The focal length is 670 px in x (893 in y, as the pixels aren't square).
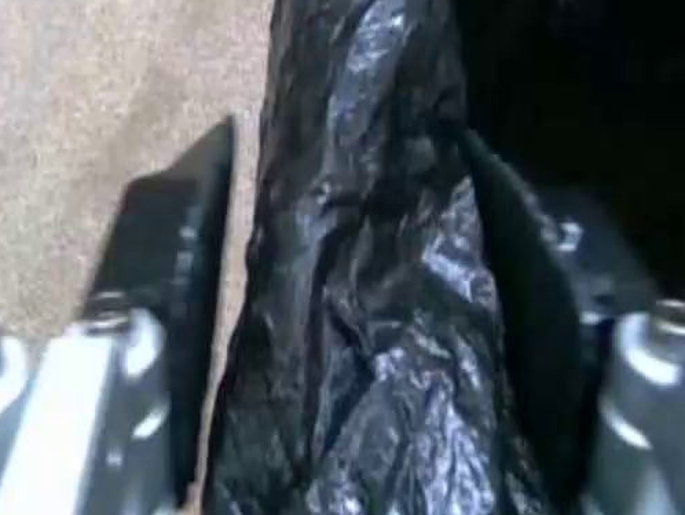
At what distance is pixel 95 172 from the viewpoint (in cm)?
36.9

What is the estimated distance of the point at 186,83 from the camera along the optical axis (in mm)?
388

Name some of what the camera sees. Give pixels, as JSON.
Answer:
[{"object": "black bag", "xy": [376, 307]}]

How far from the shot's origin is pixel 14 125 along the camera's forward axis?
0.369m

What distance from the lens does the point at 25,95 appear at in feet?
1.228

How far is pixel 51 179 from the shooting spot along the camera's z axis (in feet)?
1.197

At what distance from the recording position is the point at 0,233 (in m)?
0.355

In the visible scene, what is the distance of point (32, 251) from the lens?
35.5 cm

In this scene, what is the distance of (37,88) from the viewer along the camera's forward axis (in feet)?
1.233
